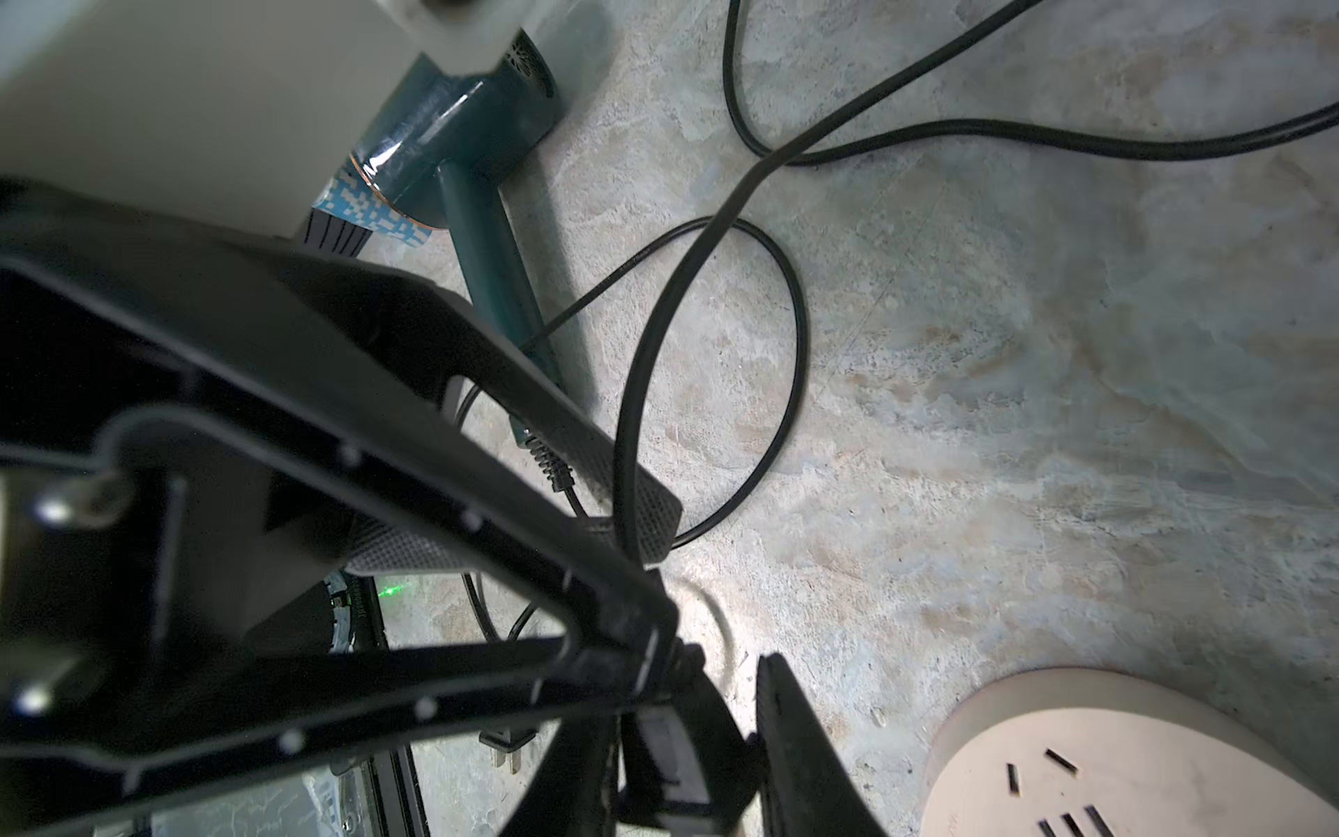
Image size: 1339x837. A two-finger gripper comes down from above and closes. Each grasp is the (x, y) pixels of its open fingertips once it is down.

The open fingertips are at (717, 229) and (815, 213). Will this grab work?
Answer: Yes

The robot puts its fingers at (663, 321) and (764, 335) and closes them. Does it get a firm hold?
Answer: No

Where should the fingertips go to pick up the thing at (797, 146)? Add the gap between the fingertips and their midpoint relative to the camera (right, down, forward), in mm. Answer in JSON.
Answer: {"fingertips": [[734, 271], [778, 83]], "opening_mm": 70, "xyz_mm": [30, -86, 185]}

